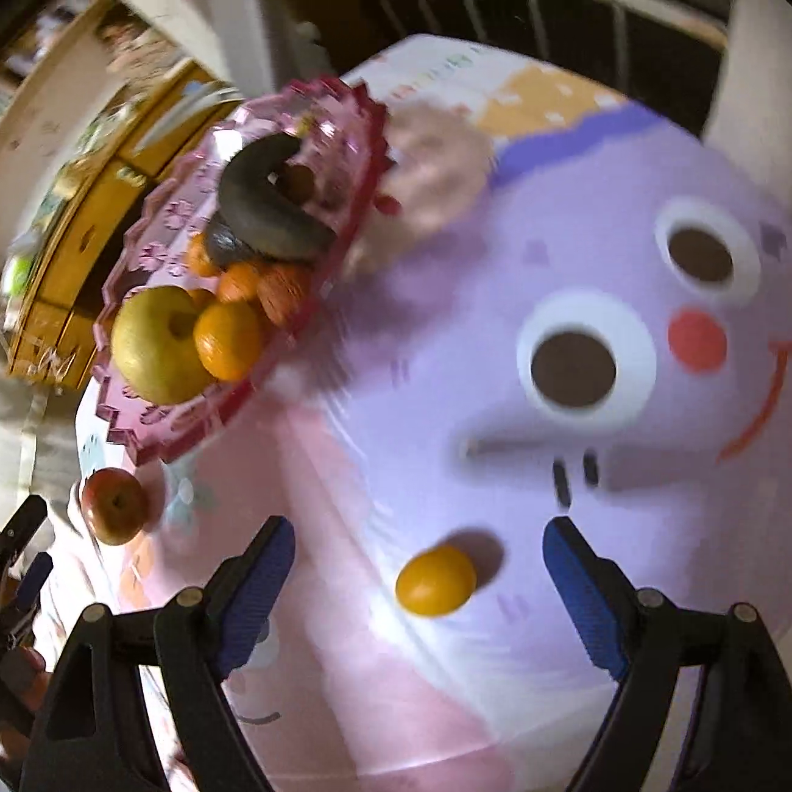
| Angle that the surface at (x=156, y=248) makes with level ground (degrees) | 46 |
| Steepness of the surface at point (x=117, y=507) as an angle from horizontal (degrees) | 78 |
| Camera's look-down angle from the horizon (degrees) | 64 |
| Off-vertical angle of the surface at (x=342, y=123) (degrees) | 44 |
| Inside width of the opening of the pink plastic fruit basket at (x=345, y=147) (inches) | 10.3 |
